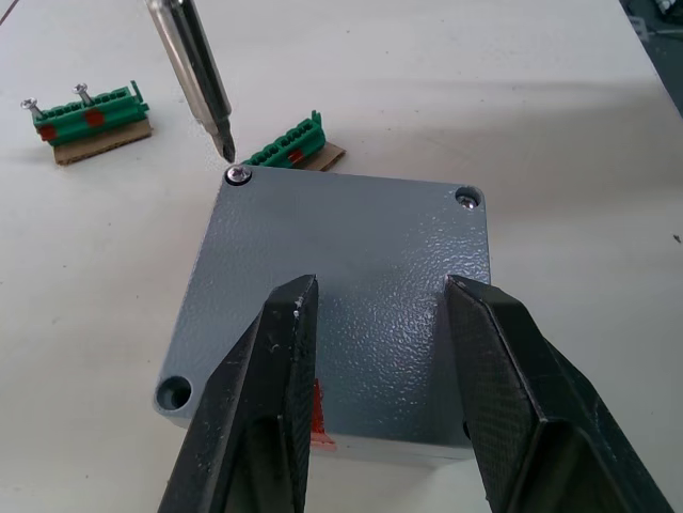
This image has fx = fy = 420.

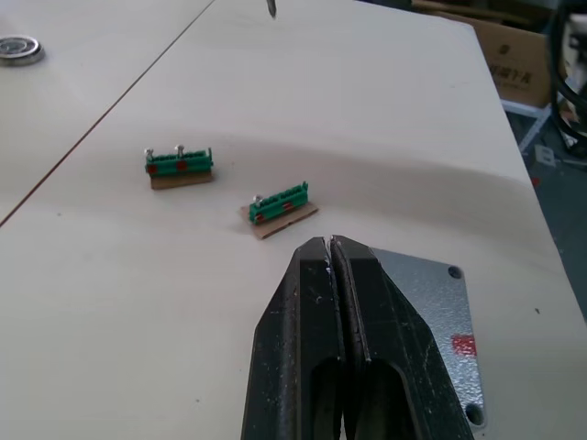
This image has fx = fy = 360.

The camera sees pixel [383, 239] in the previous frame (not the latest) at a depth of 11 centimetres.
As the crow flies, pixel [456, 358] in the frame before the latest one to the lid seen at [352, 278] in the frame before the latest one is 3 centimetres.
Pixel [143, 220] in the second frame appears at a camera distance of 25 centimetres.
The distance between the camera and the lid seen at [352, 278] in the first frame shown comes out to 11 centimetres.
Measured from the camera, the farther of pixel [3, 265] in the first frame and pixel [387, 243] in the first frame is pixel [3, 265] in the first frame.
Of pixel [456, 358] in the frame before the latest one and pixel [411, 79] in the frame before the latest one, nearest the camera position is pixel [456, 358] in the frame before the latest one.
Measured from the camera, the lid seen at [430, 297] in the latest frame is 17 centimetres away.
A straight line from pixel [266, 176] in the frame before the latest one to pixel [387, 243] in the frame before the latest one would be 4 centimetres long.
